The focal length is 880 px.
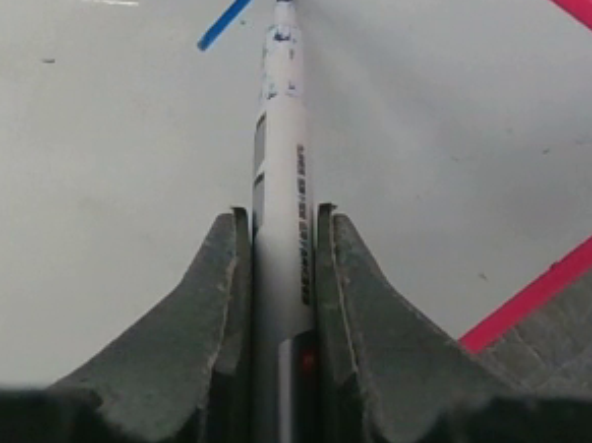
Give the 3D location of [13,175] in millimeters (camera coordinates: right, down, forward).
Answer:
(-73, -12, 226)

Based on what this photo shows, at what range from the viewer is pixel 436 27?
0.177 metres

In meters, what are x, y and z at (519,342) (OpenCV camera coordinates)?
(0.099, 0.053, 0.397)

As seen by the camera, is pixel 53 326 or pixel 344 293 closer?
pixel 344 293

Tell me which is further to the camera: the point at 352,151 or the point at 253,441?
the point at 352,151

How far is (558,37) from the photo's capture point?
0.570ft

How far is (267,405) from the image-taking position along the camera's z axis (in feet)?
0.338

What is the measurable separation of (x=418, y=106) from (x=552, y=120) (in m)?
0.029

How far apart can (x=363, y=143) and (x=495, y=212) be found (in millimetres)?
35

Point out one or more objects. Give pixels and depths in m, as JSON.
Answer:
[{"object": "marker", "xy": [279, 110], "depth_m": 0.152}]

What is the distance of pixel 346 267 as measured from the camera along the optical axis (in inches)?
4.60

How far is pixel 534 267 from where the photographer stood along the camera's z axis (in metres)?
0.214

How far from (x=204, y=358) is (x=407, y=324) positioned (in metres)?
0.023

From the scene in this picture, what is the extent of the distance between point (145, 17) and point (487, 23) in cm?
7.3

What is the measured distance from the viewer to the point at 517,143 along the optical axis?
0.629 ft

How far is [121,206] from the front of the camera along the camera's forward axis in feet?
0.742

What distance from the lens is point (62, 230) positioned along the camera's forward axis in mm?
236

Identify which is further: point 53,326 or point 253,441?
point 53,326
